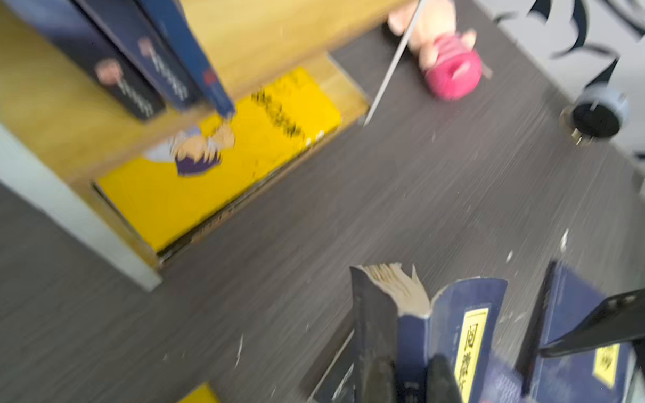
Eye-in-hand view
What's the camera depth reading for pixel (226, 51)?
220 mm
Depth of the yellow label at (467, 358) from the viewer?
136 mm
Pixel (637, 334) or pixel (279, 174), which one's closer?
pixel (637, 334)
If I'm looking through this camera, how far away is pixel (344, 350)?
355 mm
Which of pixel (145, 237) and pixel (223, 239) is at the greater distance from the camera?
pixel (223, 239)
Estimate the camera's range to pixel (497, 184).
485 mm
